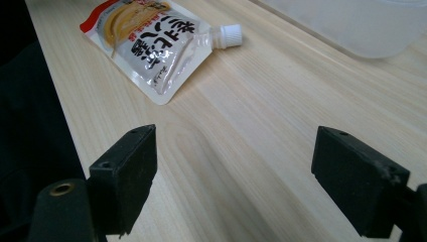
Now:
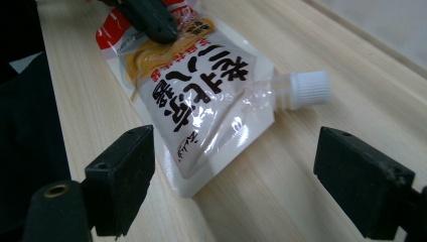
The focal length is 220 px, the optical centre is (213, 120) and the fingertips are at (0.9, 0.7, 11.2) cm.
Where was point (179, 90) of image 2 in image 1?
[151, 43]
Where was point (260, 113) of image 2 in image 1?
[203, 49]
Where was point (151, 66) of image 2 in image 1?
[126, 31]
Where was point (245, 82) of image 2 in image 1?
[193, 33]
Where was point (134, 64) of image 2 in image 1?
[111, 32]
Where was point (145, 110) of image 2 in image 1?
[125, 61]
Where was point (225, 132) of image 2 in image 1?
[183, 61]
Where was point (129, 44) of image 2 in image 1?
[104, 20]
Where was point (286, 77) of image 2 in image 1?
[218, 28]
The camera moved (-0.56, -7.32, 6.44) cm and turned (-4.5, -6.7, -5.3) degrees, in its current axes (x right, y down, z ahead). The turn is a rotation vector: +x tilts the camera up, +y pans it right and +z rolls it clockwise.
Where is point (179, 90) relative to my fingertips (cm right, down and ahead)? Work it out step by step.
Match in image 1: (151, 43)
Lens distortion: small
Corrected for the turn = (151, 43) rotated by (4.5, 6.7, 5.3) degrees = (185, 21)
Disparity in y = 21 - 90 = -69 px
Pixels from centre = 21 - 120 = -99 px
Depth = (focal length * move down - pixels from centre * move ahead) / disparity = (220 * (-7.32) - (-99) * 6.44) / (-69) = (-1610.4 - (-637.56)) / (-69) = -972.84 / (-69) = 14.1 cm
Right of the camera = (x - centre x) * depth / focal length = (179 - 213) * 14.1 / 220 = -2.2 cm
Down from the camera = (y - centre y) * depth / focal length = (90 - 120) * 14.1 / 220 = -1.9 cm
From the fingertips = (right, down, depth) - fingertips = (-2.2, -1.9, 14.1) - (0.9, 0.7, 11.2) = (-3.1, -2.6, 2.9) cm
Between the fingers? no
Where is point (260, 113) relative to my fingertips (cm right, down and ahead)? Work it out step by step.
Match in image 1: (203, 49)
Lens distortion: small
Corrected for the turn = (203, 49) rotated by (4.5, 6.7, 5.3) degrees = (236, 30)
Disparity in y = 30 - 113 = -83 px
Pixels from centre = 30 - 120 = -90 px
Depth = (focal length * move down - pixels from centre * move ahead) / disparity = (220 * (-7.32) - (-90) * 6.44) / (-83) = (-1610.4 - (-579.6)) / (-83) = -1030.8 / (-83) = 12.4 cm
Right of the camera = (x - centre x) * depth / focal length = (260 - 213) * 12.4 / 220 = 2.6 cm
Down from the camera = (y - centre y) * depth / focal length = (113 - 120) * 12.4 / 220 = -0.4 cm
From the fingertips = (right, down, depth) - fingertips = (2.6, -0.4, 12.4) - (0.9, 0.7, 11.2) = (1.7, -1.1, 1.2) cm
Between the fingers? maybe
